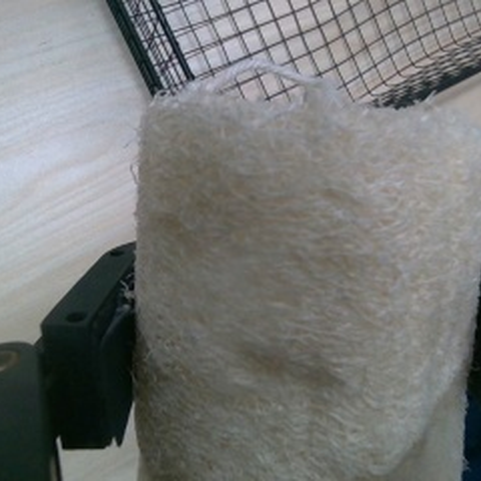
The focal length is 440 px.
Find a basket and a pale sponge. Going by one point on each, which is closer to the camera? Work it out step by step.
Basket: pixel (395, 47), depth ≈ 28.2 cm
Pale sponge: pixel (313, 201), depth ≈ 6.0 cm
Comparison: 6.0 < 28.2
Closer: pale sponge
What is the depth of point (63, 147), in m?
0.220
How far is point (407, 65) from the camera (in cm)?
28.7
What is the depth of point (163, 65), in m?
0.232
